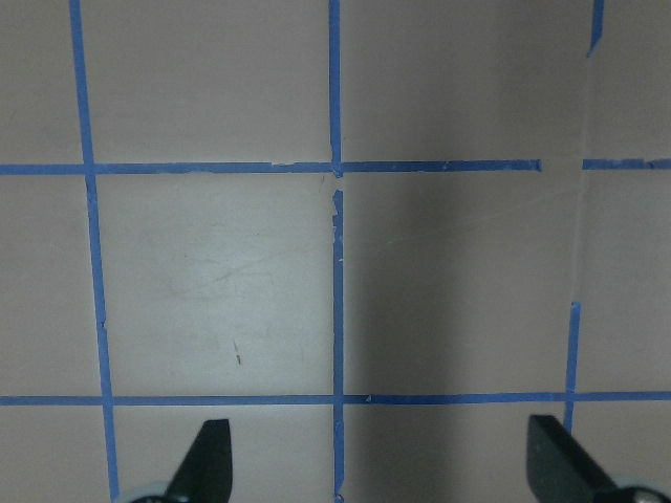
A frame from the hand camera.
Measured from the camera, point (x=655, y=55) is 18 inches away.
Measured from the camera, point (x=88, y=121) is 18 inches away.
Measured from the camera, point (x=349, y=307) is 19 inches away.
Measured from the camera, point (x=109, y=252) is 19 inches away.
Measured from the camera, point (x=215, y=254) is 19 inches away.
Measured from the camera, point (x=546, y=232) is 19 inches away.
